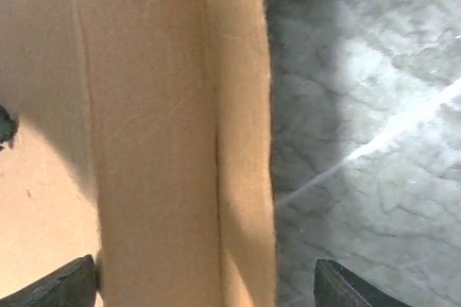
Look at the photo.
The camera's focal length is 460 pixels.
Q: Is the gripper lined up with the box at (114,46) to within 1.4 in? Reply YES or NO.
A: NO
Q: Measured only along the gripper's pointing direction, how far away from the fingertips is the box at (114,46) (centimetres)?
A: 4.7 cm
